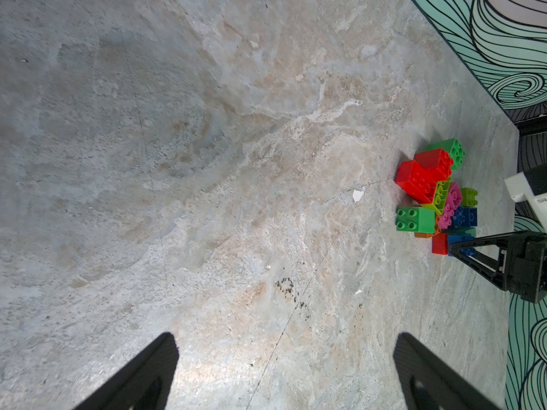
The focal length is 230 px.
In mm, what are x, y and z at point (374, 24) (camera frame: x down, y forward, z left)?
(-234, 317, -142)

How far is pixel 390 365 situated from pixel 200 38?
1.374 feet

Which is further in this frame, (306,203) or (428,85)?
(428,85)

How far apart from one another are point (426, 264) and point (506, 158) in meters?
0.44

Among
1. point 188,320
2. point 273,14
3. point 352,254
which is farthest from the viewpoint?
point 352,254

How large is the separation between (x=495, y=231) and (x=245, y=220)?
61.4 cm

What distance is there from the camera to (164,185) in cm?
18.1

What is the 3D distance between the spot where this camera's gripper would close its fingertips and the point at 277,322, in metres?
0.14

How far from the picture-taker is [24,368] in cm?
14.2

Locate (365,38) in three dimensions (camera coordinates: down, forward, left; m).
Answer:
(-0.209, 0.307, -0.125)

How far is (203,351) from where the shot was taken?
0.623ft

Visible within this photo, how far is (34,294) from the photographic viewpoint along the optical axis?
0.15 metres

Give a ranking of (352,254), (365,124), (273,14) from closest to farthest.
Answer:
(273,14) < (352,254) < (365,124)

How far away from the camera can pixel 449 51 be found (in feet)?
1.36

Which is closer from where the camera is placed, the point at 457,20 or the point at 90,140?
the point at 90,140

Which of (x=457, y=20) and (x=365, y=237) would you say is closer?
(x=365, y=237)

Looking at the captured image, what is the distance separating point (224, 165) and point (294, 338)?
17.4 cm

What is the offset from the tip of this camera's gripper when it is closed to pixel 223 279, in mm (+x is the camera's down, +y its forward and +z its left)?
(8, 106, 48)

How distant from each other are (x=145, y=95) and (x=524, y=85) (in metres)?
0.77

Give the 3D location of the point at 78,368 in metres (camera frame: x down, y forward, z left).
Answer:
(0.099, 0.153, 0.126)

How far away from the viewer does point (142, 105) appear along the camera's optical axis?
17.7 centimetres

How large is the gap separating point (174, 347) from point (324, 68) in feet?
0.93

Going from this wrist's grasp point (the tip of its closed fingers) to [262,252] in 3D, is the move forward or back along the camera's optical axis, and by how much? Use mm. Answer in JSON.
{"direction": "forward", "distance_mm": 124}

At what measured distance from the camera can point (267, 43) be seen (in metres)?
0.23

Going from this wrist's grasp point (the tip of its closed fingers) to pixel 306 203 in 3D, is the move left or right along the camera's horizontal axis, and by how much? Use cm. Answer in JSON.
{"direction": "right", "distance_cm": 3.1}

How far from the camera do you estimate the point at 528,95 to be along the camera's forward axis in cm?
52.7

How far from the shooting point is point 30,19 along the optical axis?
5.95 inches
